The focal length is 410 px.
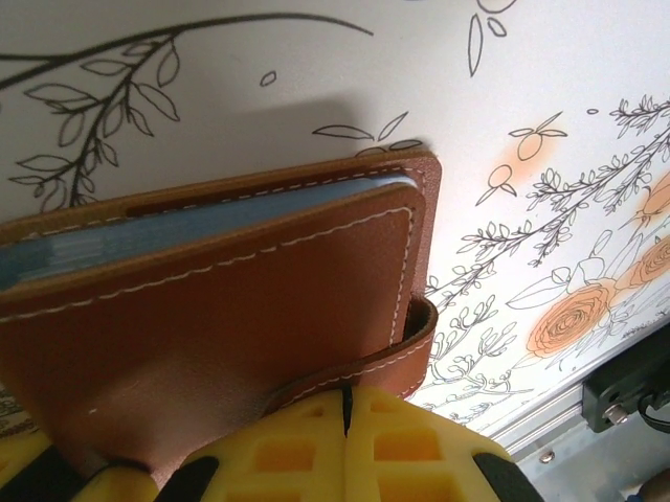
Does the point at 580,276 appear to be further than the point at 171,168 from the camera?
Yes

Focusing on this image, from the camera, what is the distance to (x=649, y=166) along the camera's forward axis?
11.4cm

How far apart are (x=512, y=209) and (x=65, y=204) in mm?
95

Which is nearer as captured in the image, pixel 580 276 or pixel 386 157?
pixel 386 157

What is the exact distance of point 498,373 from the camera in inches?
6.30

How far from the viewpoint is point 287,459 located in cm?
7.0

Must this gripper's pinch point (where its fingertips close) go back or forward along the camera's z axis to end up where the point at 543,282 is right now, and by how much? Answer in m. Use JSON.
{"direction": "forward", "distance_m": 0.037}

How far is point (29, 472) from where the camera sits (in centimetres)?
7.5

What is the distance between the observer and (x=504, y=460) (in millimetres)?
60

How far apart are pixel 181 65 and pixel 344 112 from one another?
0.027 m

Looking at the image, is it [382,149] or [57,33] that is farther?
[382,149]

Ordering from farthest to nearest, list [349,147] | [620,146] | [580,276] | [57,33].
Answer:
[580,276]
[620,146]
[349,147]
[57,33]

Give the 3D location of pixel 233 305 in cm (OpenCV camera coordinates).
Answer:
(-1.6, 0.8, 6.2)

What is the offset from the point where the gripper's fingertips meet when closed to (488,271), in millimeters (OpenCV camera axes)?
(41, -30, 22)

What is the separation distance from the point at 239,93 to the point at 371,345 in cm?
5.4

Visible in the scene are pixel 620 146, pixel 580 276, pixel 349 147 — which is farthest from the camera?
pixel 580 276

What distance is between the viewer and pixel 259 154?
0.069 m

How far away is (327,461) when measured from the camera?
6.1 cm

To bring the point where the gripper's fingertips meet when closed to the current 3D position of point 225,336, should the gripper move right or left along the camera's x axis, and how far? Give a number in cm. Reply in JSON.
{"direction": "left", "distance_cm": 1.9}

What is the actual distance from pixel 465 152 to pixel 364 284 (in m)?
0.038

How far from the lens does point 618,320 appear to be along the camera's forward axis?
173 mm

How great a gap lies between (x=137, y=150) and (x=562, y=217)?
107mm

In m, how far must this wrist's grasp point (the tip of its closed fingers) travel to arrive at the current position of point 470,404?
0.096

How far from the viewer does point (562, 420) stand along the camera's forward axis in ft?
0.767

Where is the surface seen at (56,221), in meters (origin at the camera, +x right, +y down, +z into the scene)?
(-0.042, -0.004, 0.061)

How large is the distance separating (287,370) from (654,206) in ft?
0.416

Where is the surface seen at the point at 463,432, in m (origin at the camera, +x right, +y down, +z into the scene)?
(0.021, 0.031, 0.068)
